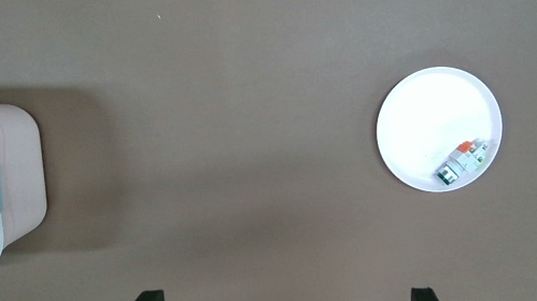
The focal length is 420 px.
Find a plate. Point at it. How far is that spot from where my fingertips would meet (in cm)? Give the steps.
Where the fingertips would meet: pixel (288, 297), depth ~ 16.4 cm
Plate: pixel (440, 106), depth ~ 61.4 cm
Ahead = object depth - fingertip depth = 61.4 - 16.4 = 45.0 cm
Right of the fingertips ~ 19.5 cm
Down from the fingertips ~ -11.7 cm
Straight-line distance = sqrt(ahead**2 + right**2 + down**2) = sqrt(45.0**2 + 19.5**2 + (-11.7)**2) = 50.4 cm
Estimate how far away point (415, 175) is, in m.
0.63
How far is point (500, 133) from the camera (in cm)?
61.1
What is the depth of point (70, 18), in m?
0.61
